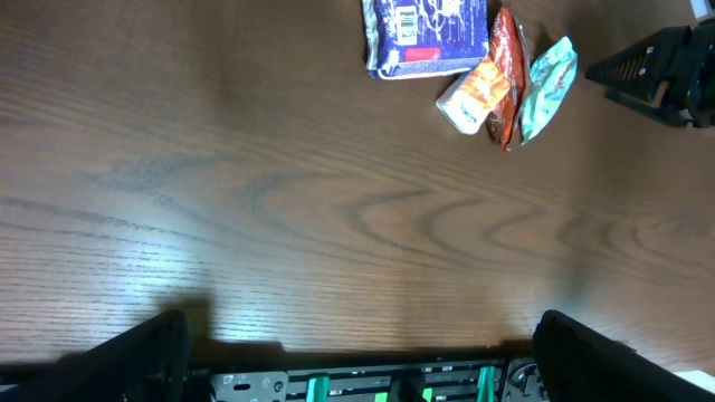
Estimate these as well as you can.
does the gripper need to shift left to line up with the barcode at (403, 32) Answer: No
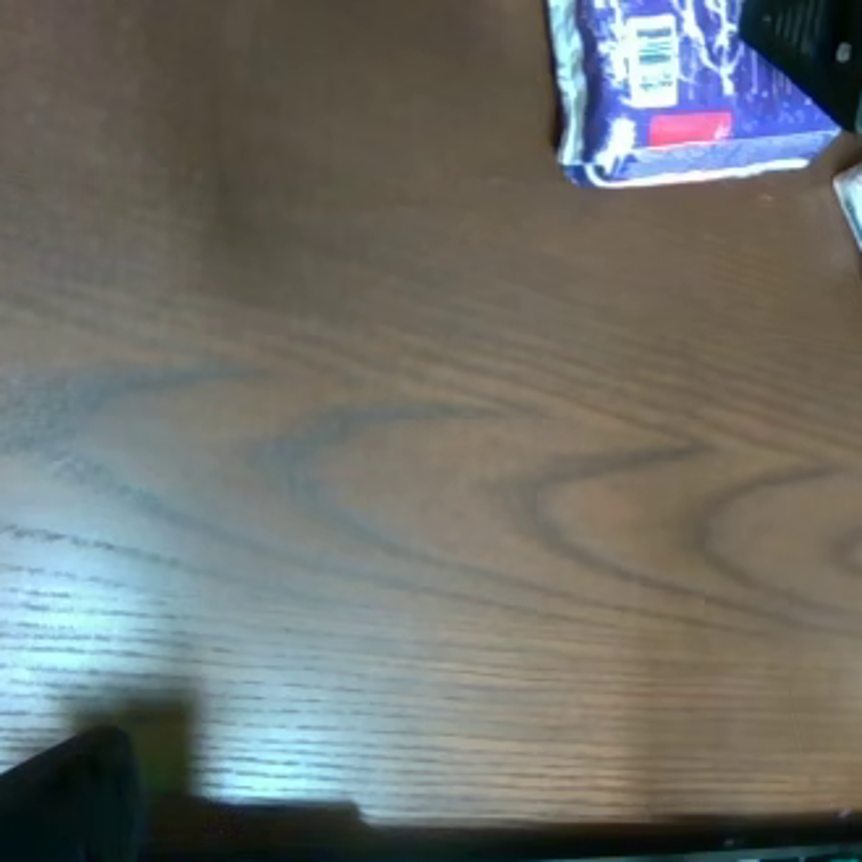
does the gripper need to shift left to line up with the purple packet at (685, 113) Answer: No
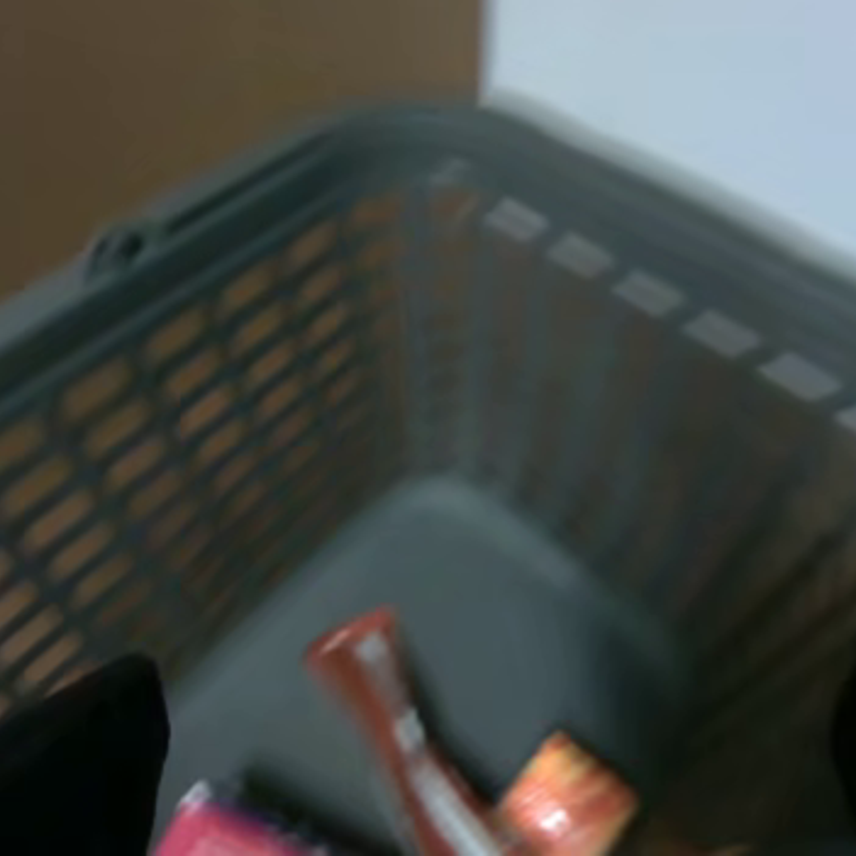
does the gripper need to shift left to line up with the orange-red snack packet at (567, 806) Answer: No
